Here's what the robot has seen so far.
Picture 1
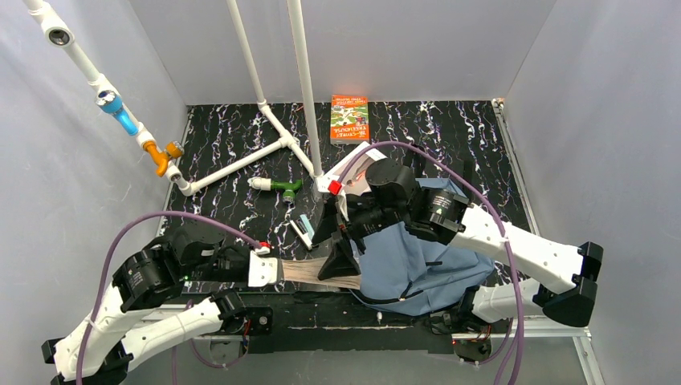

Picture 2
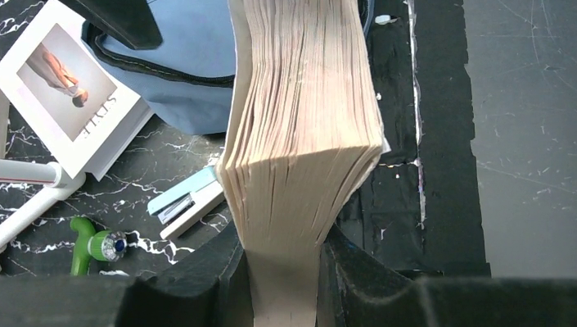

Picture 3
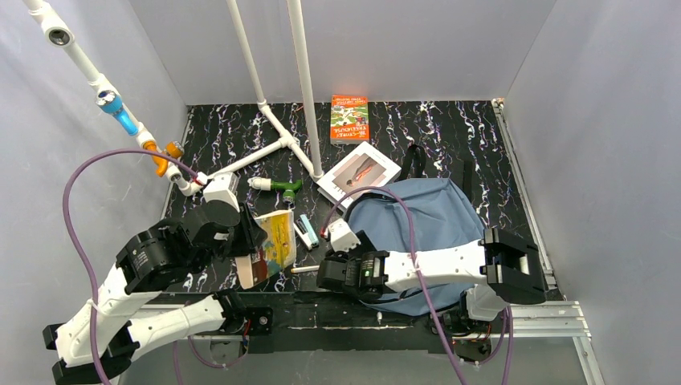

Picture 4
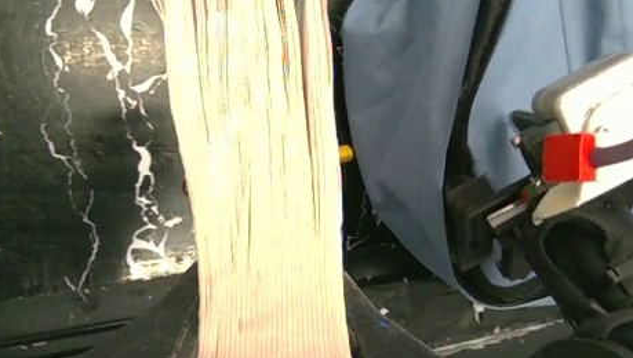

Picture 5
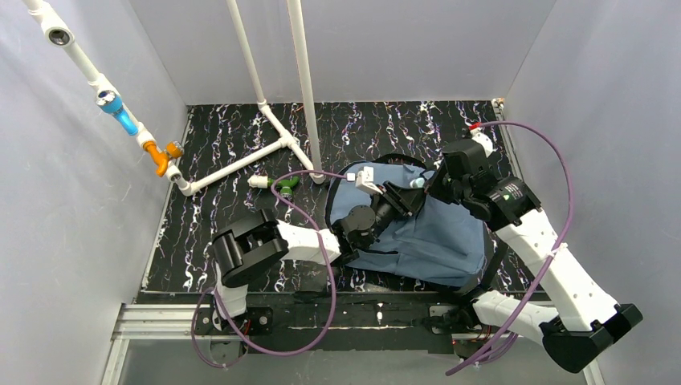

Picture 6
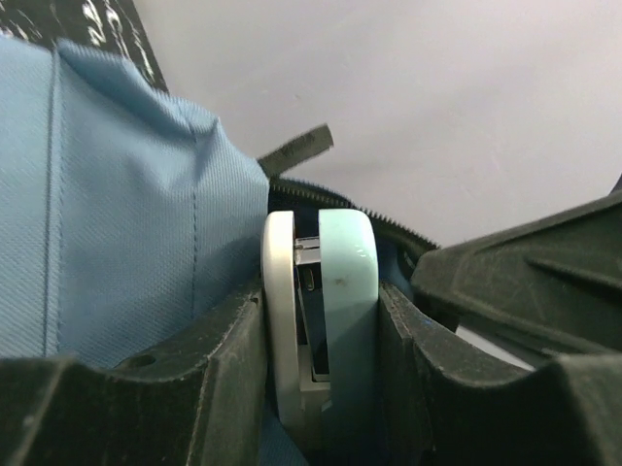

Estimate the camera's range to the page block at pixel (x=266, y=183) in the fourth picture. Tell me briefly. 106mm or so.
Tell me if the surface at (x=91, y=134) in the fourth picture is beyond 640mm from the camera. no
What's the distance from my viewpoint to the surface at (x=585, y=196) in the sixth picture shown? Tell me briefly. The depth is 457mm.
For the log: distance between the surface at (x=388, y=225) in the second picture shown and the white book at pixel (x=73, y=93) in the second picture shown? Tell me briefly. That's roughly 425mm.
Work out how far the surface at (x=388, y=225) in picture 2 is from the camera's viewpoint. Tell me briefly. Depth: 375mm.
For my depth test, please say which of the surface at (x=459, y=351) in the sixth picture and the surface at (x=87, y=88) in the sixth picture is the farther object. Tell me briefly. The surface at (x=87, y=88) in the sixth picture is the farther one.
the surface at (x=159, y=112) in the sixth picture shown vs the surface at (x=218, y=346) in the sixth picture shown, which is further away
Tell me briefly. That would be the surface at (x=159, y=112) in the sixth picture shown.
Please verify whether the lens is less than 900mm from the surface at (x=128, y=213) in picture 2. yes
